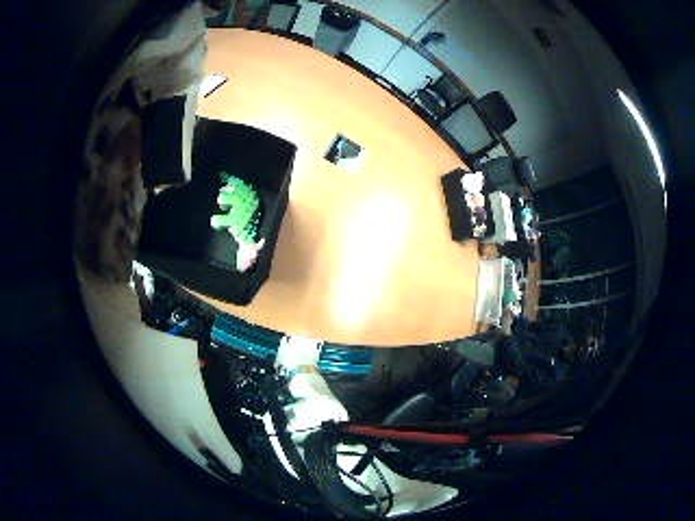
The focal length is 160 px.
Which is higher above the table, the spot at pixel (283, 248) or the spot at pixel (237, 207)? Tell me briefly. The spot at pixel (237, 207) is higher.
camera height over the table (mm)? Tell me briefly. The camera is at 529mm.
